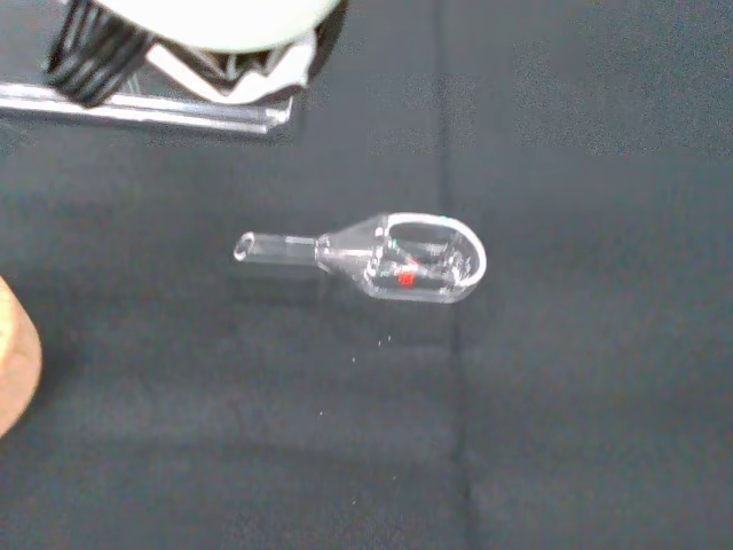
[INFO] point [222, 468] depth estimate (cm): 25.8
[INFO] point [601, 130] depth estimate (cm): 37.6
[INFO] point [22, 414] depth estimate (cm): 26.3
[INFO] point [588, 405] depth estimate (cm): 28.4
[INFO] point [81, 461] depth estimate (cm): 25.5
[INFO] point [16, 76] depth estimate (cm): 36.0
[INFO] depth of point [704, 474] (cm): 27.2
